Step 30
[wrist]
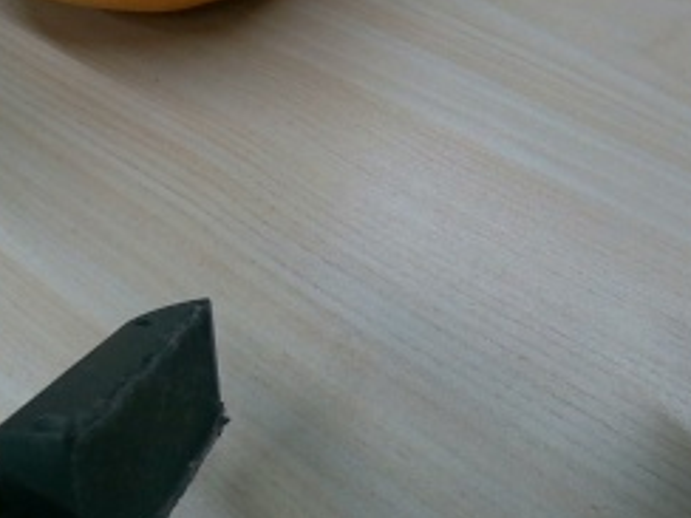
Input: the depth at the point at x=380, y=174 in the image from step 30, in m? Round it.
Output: 0.14 metres.
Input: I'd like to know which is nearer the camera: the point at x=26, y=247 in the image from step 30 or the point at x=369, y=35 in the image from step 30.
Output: The point at x=26, y=247 in the image from step 30.
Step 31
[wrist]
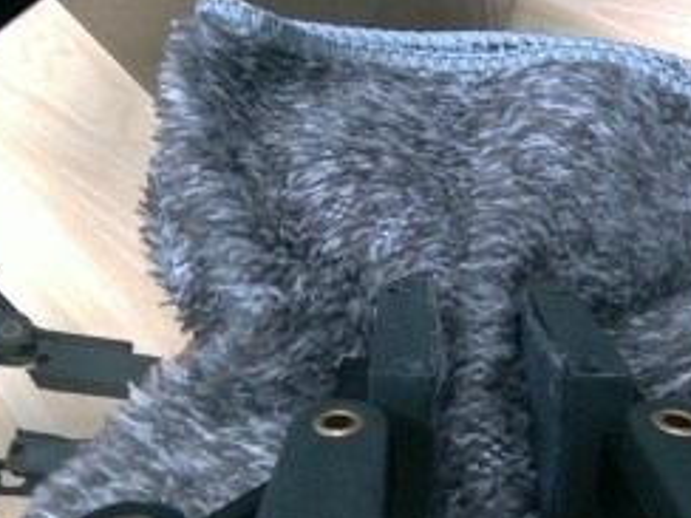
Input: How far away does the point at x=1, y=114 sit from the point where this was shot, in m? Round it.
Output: 0.42 metres.
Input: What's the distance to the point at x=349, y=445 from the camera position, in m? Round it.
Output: 0.07 metres.
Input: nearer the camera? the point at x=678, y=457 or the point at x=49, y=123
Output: The point at x=678, y=457.
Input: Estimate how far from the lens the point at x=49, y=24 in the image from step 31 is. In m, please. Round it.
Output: 0.47 metres.
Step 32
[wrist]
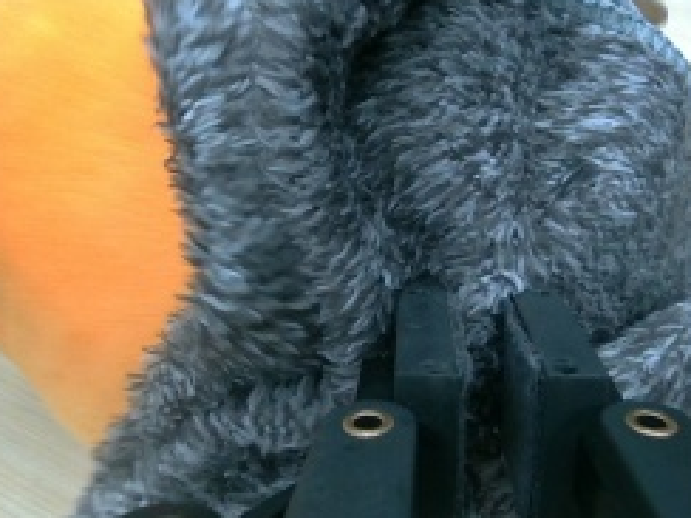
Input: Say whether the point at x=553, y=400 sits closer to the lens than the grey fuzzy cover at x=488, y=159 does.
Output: Yes.
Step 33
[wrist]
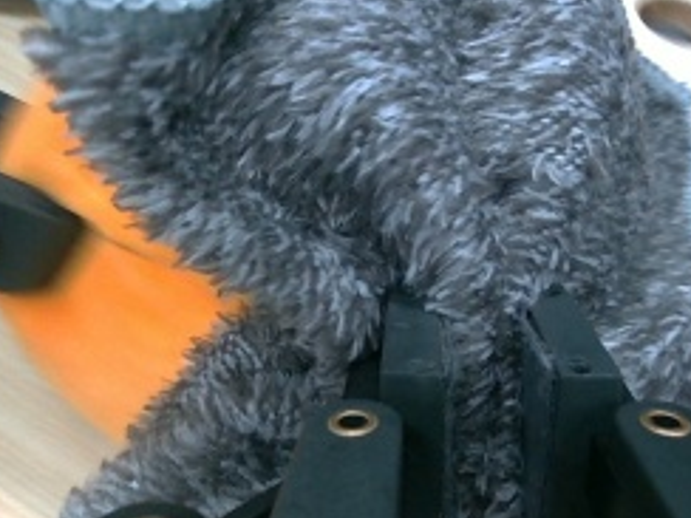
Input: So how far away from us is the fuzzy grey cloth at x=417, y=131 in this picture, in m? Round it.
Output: 0.09 metres.
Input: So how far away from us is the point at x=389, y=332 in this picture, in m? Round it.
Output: 0.09 metres.
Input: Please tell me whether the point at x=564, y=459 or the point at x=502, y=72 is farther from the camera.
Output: The point at x=502, y=72.
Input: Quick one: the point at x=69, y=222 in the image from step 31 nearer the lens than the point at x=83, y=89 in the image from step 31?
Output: Yes.
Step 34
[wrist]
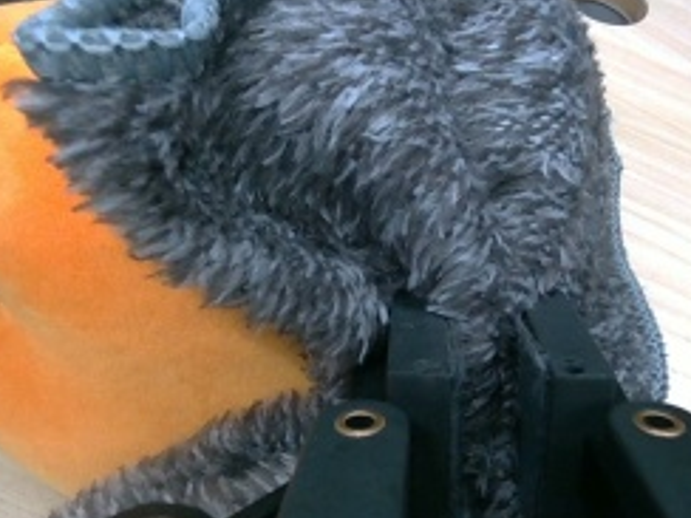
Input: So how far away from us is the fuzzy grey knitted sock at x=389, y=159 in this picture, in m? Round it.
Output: 0.09 metres.
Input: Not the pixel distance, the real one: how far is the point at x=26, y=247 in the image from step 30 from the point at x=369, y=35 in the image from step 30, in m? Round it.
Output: 0.10 metres.
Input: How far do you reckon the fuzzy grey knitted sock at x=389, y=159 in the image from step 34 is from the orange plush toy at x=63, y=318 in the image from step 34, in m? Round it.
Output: 0.05 metres.
